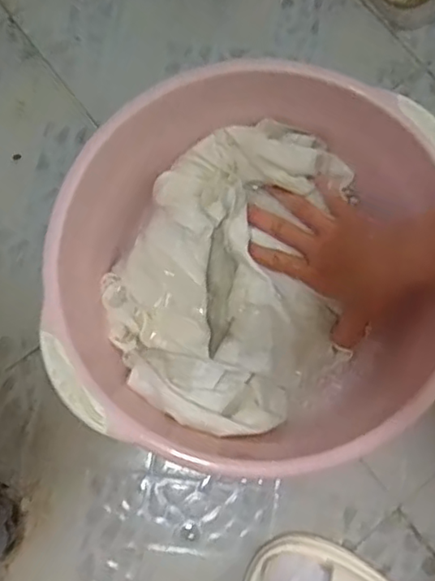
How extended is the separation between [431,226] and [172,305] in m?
0.213

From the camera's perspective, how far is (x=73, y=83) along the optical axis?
0.616 metres

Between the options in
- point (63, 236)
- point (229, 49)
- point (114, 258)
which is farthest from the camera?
point (229, 49)

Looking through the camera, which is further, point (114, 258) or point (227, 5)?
point (227, 5)

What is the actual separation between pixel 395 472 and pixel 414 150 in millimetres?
276

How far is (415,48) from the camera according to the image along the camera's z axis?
0.612m

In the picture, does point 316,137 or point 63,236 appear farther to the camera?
point 316,137

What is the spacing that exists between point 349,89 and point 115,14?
300 millimetres

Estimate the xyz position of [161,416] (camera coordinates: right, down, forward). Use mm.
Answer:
(-41, 92, 457)

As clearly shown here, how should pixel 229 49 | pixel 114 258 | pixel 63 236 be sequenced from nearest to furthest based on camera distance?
pixel 63 236, pixel 114 258, pixel 229 49

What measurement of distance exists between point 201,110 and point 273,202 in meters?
0.102

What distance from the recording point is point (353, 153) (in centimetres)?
52.7

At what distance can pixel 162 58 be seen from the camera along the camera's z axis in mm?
629

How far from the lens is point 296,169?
1.755 feet

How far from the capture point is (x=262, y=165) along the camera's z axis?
517 mm

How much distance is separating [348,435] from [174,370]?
14.3 cm

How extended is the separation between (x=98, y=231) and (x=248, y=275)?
0.128 meters

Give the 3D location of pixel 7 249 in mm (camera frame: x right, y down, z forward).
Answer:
(-192, -39, 568)

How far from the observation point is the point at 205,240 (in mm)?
514

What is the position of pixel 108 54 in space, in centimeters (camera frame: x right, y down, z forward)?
(-11.2, -24.4, 62.3)

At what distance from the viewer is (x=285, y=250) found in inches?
20.74

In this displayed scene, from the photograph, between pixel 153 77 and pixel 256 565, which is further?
pixel 153 77

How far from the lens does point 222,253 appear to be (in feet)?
1.707
